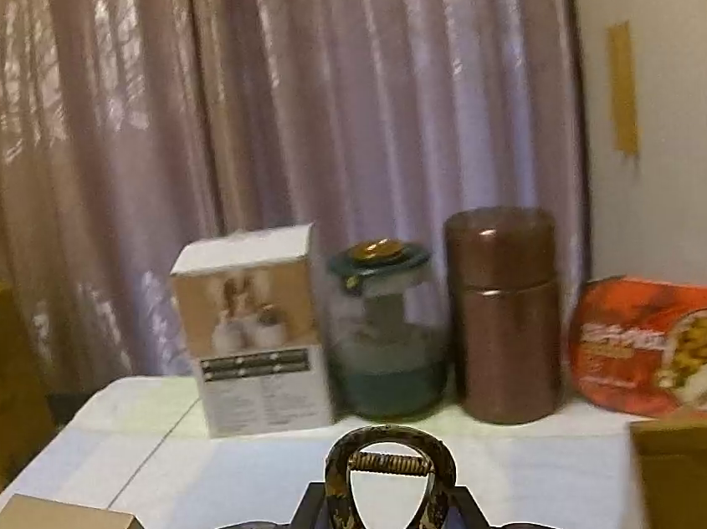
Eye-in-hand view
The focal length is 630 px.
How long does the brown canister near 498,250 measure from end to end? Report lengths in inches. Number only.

8.2

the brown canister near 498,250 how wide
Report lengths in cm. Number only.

10.0

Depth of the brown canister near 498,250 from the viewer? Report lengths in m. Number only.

0.541

